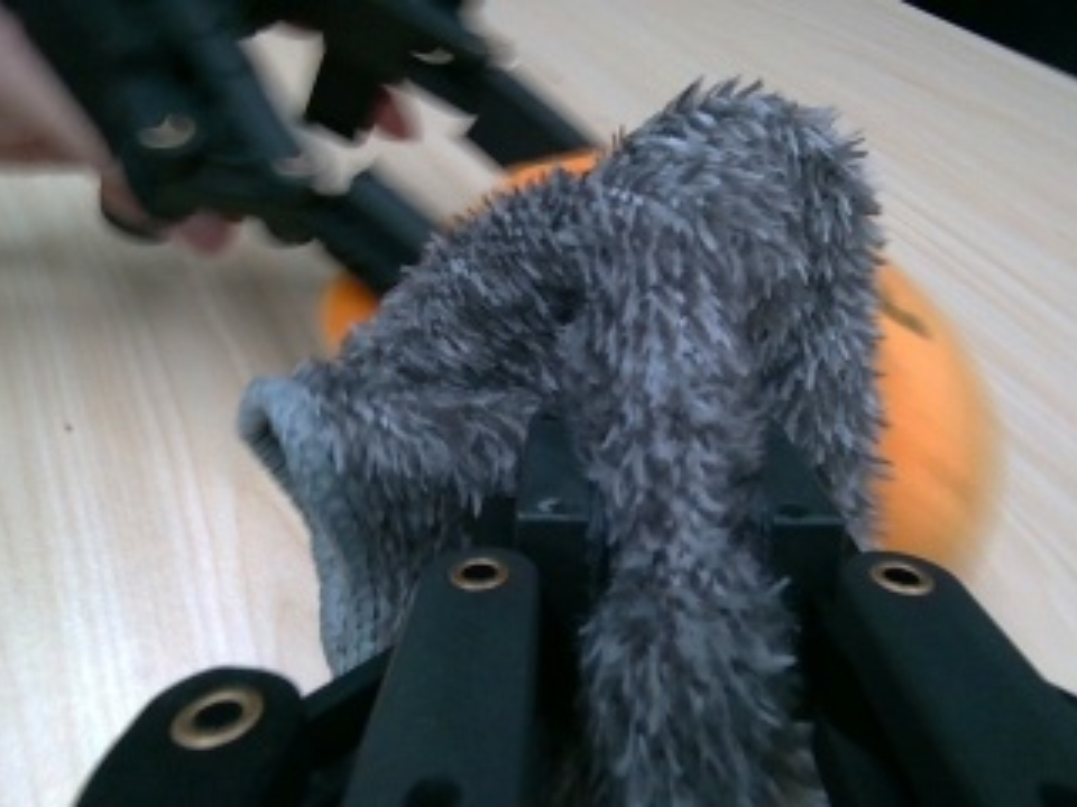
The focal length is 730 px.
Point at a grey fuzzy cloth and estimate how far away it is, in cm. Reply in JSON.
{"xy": [641, 300], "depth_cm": 8.7}
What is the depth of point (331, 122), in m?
0.212
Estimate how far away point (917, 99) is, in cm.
41.7
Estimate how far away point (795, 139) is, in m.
0.097
